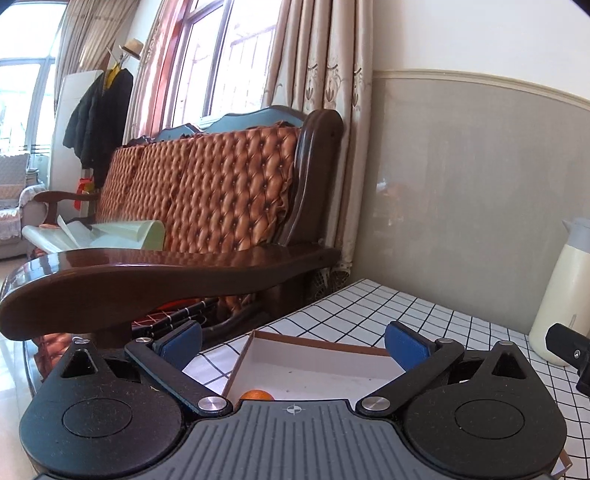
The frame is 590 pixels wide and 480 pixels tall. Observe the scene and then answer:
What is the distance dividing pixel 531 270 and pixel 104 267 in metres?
0.75

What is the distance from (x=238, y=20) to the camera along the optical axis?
1163 millimetres

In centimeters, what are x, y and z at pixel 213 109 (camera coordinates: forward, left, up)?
(128.9, 41.9, 68.1)

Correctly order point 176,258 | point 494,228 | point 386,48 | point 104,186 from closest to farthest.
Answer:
1. point 176,258
2. point 494,228
3. point 386,48
4. point 104,186

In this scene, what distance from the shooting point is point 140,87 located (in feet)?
4.65

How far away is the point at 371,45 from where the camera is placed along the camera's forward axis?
23.33 inches

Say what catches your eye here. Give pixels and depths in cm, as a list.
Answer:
- box (317, 362): 30.3 cm

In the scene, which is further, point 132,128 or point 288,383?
point 132,128

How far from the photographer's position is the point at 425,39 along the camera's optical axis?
54.8cm

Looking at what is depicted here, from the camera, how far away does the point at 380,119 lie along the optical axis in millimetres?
647

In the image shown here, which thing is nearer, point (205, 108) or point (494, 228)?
point (494, 228)

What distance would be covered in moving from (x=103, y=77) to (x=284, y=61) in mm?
1835

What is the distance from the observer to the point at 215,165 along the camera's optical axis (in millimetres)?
765

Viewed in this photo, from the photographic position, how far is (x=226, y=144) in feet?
2.46

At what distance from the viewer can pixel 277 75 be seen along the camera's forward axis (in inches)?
29.05

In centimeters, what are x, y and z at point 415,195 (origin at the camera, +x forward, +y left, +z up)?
(61.4, -28.6, 10.8)

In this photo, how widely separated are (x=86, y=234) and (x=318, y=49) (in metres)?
1.31
